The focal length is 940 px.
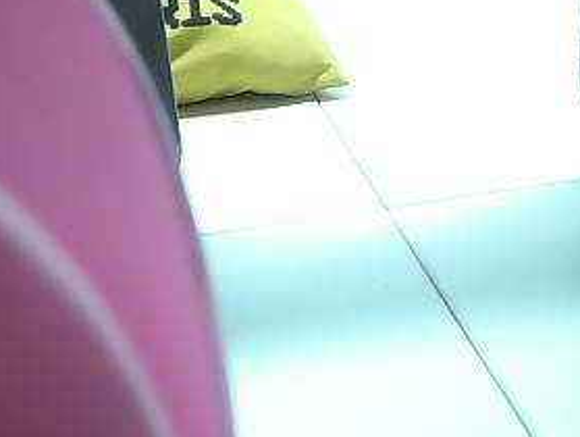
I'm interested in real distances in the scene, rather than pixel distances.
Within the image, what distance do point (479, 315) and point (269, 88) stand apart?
33.9 cm

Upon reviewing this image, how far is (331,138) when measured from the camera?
2.048 feet

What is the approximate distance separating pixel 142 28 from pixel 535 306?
0.211 m

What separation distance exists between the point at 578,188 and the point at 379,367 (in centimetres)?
19.5

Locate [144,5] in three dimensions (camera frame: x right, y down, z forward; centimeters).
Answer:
(-6.5, -9.5, 42.4)

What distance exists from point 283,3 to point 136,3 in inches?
13.36

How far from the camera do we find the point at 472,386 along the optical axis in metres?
0.360

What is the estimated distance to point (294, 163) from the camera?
59.2cm

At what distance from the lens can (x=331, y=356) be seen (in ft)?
1.270

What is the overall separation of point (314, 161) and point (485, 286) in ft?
0.608

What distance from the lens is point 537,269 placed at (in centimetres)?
43.8

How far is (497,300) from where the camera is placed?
0.416 metres

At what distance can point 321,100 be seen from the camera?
696mm

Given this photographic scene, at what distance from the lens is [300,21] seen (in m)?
0.730

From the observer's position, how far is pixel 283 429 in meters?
0.345

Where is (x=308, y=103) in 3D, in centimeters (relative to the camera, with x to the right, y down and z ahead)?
(1.3, -8.4, 69.8)

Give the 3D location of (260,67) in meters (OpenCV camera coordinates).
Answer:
(-0.021, -0.109, 0.693)

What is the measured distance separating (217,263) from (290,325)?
7.6 cm
